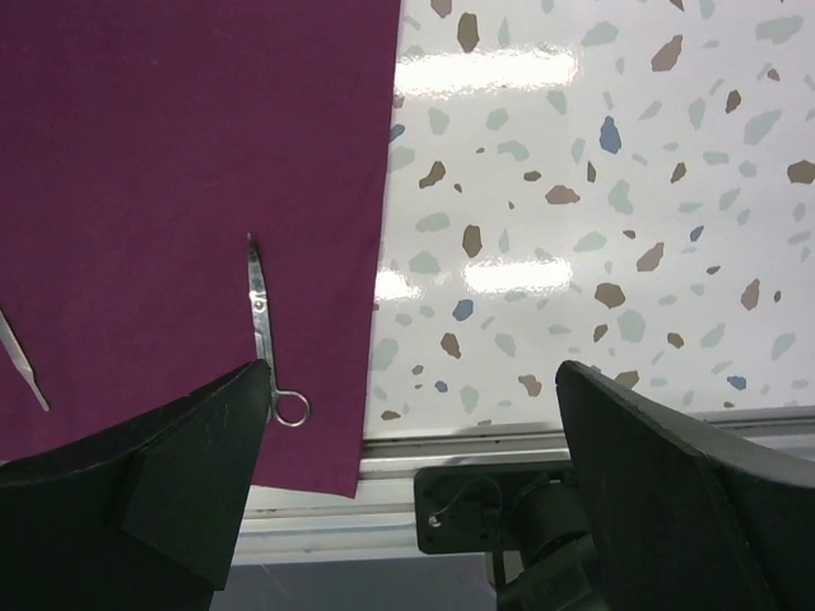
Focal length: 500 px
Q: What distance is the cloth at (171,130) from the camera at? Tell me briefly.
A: Roughly 29.4 centimetres from the viewpoint.
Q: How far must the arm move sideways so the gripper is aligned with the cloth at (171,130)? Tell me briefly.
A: Around 14.5 centimetres to the left.
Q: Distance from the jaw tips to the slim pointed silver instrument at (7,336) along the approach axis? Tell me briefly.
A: 11.7 centimetres more.
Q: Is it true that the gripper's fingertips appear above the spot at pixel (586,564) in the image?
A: Yep.
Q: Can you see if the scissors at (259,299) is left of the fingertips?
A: Yep
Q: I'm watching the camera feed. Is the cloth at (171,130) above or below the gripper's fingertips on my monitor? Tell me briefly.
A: The cloth at (171,130) appears above the gripper's fingertips in the image.
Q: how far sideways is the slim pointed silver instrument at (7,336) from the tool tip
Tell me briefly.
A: Around 27.3 centimetres to the left.
